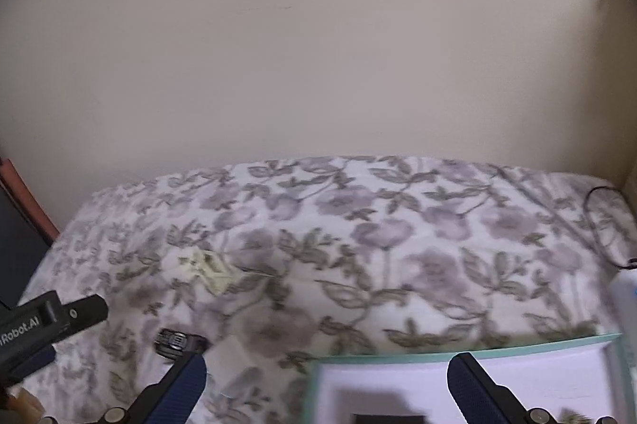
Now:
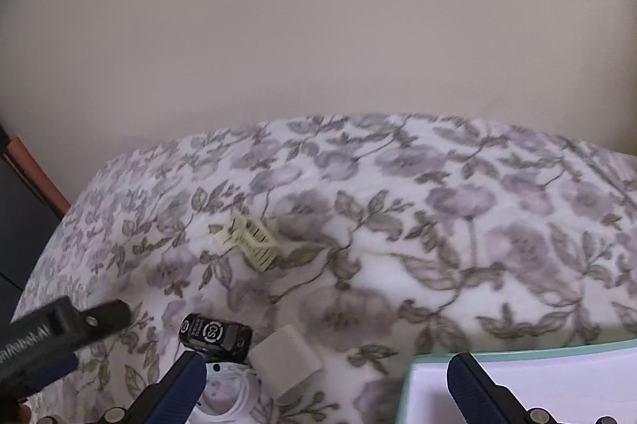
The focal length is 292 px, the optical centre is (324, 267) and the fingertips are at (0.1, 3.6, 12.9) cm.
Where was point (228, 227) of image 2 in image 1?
[191, 260]
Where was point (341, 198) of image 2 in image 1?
[283, 235]
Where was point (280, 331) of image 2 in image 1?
[227, 342]
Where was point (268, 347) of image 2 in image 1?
[219, 353]
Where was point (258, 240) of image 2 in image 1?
[215, 270]
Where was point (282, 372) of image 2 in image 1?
[228, 373]
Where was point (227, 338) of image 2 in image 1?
[189, 346]
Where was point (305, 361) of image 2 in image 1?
[245, 365]
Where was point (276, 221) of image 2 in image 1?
[230, 255]
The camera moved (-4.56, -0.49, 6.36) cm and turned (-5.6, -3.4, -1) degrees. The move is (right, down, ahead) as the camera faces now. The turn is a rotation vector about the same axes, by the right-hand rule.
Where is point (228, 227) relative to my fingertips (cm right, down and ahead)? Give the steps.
Same point in image 1: (191, 260)
Lens distortion: too large to triangulate
Estimated depth ≈ 24.5 cm
Right of the camera ≈ -8.4 cm
Down from the camera ≈ -3.5 cm
Offset = (right, down, depth) - fingertips = (-8.4, -3.5, 24.5) - (0.1, 3.6, 12.9) = (-8.5, -7.1, 11.6) cm
Between the fingers? no
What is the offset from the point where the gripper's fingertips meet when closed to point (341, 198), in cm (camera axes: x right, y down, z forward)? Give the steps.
Same point in image 1: (283, 235)
Lens distortion: small
Corrected for the turn = (283, 235) rotated by (5.6, 3.4, 1) degrees = (301, 205)
Shift in x = 301 - 341 = -40 px
Pixels from centre = 301 - 324 = -23 px
Depth = (focal length × move right - pixels from centre × move ahead) / shift = (292 × (-4.56) - (-23) × 6.36) / (-40) = (-1331.52 - (-146.28)) / (-40) = -1185.24 / (-40) = 29.6 cm
Right of the camera ≈ 1.8 cm
Down from the camera ≈ -7.1 cm
Offset = (right, down, depth) - fingertips = (1.8, -7.1, 29.6) - (0.1, 3.6, 12.9) = (1.7, -10.7, 16.7) cm
Between the fingers? no
